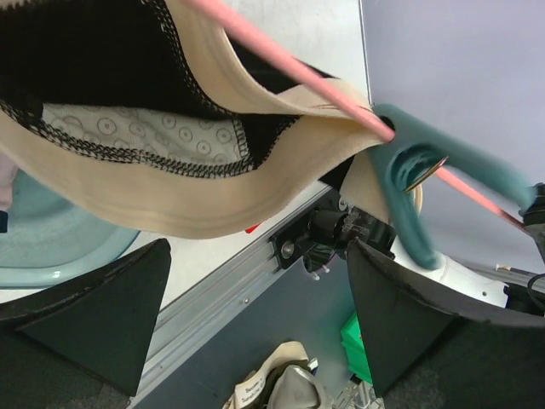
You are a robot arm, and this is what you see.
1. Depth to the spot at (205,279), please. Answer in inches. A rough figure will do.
Depth: 18 in.
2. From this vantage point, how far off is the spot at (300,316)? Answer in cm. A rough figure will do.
About 62 cm.
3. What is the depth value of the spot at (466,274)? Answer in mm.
Close to 486 mm.
